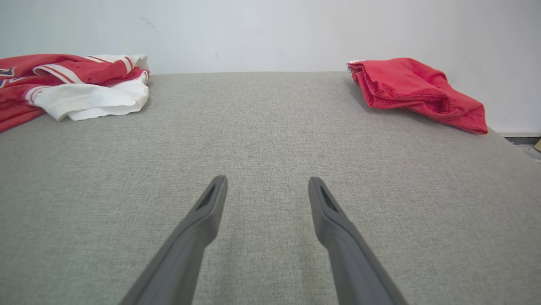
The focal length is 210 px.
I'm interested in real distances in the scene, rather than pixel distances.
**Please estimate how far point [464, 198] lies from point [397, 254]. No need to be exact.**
9 centimeters.

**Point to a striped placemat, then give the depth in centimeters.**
I don't see any striped placemat in this image.

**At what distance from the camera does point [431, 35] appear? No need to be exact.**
56 centimeters.

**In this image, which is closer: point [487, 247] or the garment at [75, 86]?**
Point [487, 247].

